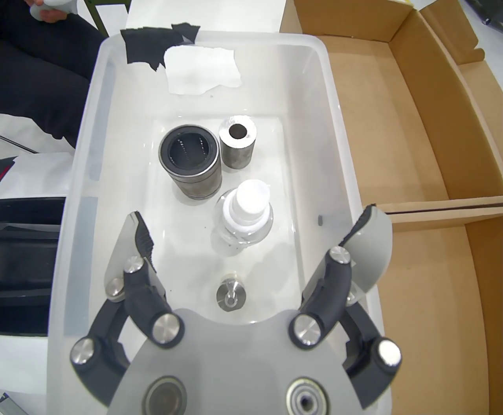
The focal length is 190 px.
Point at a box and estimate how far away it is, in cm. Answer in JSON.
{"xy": [392, 118], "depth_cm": 26.5}
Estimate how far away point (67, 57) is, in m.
0.401
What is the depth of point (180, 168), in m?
0.156
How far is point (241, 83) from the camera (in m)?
0.203
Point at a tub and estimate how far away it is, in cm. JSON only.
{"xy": [341, 133], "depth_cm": 14.1}
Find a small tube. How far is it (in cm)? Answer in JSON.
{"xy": [237, 149], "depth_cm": 18.5}
